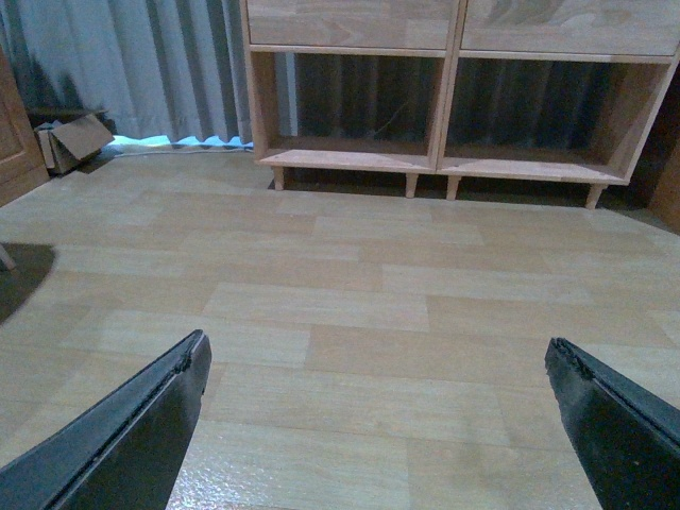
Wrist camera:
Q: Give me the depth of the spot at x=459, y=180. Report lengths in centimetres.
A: Roughly 144.6 centimeters.
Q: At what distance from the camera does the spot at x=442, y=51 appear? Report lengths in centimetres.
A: About 120.2 centimeters from the camera.
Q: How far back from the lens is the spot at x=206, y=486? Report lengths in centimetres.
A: Somewhere near 59.2 centimeters.
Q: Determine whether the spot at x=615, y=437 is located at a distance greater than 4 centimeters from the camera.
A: Yes.
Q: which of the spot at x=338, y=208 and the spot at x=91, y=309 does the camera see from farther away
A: The spot at x=338, y=208.
